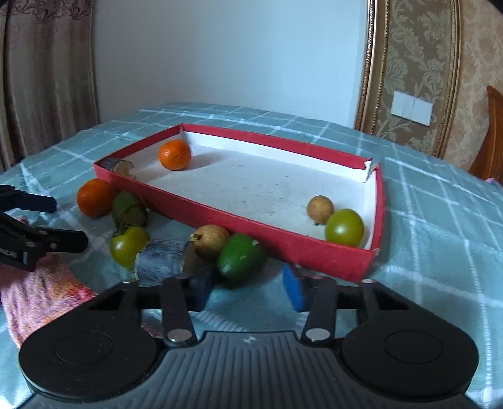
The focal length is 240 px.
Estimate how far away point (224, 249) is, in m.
0.15
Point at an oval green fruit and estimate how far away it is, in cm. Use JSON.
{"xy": [240, 259], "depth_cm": 14.1}
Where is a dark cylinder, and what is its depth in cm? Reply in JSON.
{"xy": [163, 261], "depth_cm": 13.1}
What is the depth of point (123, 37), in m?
0.74
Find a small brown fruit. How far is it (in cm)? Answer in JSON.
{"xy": [320, 209], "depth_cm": 20.7}
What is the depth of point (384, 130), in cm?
70.5
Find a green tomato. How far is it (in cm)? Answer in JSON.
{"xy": [129, 245], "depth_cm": 14.8}
